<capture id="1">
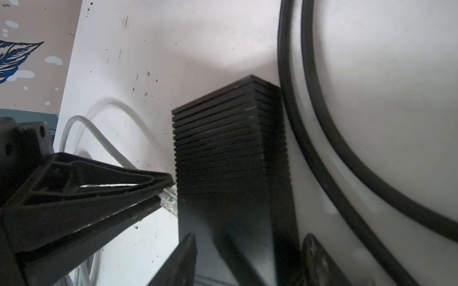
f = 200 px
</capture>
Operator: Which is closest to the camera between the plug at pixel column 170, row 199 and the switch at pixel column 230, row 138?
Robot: The switch.
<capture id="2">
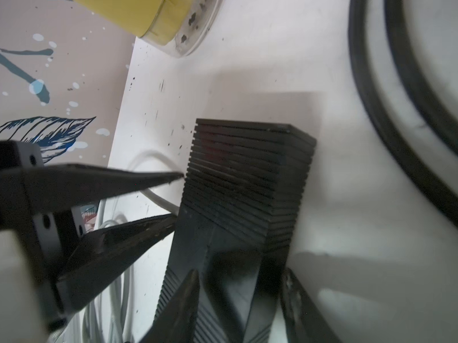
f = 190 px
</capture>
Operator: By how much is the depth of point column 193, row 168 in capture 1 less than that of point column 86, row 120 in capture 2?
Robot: 35.3 centimeters.
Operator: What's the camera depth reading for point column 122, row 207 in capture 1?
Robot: 13.5 centimeters.
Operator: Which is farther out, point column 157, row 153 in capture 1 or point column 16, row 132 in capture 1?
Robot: Point column 157, row 153 in capture 1.
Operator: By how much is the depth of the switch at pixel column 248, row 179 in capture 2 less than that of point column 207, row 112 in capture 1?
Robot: 2.3 centimeters.
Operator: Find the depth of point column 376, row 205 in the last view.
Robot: 7.2 centimeters.
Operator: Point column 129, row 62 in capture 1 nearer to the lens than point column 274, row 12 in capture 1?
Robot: No.
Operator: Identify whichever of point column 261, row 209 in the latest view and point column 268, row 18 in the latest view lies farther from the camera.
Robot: Point column 268, row 18 in the latest view.
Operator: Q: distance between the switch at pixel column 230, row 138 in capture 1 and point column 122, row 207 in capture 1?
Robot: 8.4 centimeters.
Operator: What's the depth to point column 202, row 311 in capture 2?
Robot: 9.7 centimeters.
